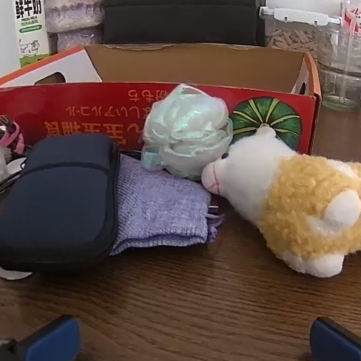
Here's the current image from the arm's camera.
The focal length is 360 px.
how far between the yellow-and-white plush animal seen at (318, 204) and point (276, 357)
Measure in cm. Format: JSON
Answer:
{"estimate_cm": 7.3}
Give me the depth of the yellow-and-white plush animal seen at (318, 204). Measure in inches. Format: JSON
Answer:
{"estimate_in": 6.2}
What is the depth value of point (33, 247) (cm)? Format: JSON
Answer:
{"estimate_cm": 16.2}
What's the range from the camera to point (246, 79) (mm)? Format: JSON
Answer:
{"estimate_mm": 463}
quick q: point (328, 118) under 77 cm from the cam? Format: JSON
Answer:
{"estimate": true}
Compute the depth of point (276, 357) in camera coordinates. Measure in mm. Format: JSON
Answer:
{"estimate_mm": 139}
